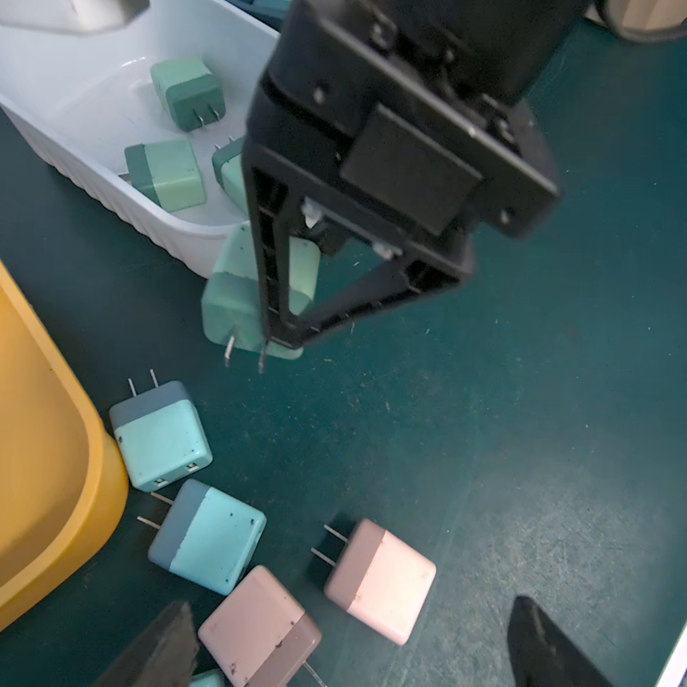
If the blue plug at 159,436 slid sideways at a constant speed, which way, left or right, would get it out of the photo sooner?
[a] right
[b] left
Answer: [b] left
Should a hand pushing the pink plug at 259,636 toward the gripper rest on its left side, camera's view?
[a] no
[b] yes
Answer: [b] yes
